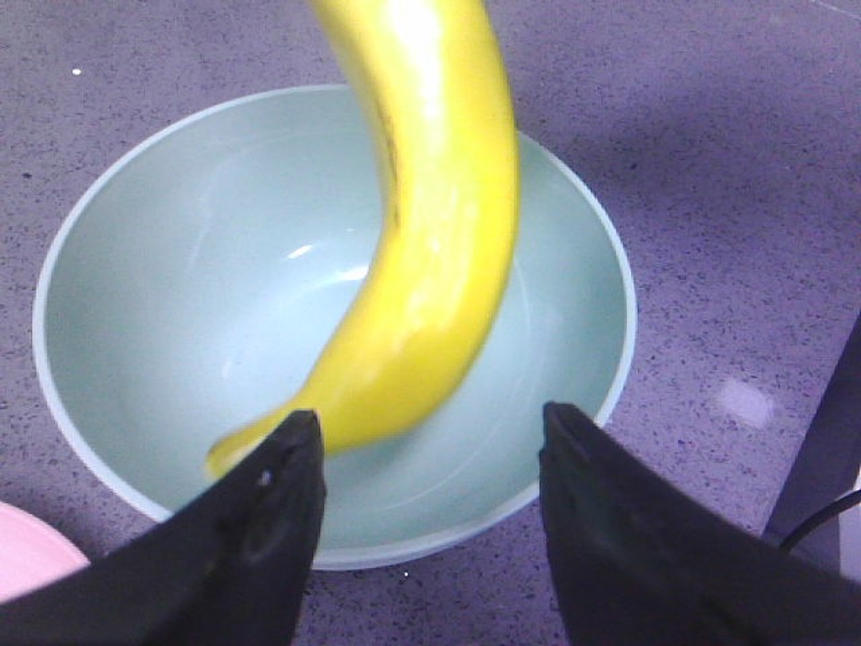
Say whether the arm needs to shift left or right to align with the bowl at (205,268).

left

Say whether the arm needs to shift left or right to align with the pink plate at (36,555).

left

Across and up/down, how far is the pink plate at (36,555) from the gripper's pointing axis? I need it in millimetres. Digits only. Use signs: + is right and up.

[-137, -96]

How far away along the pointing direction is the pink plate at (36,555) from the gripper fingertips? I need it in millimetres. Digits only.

93

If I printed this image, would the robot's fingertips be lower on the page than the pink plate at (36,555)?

no

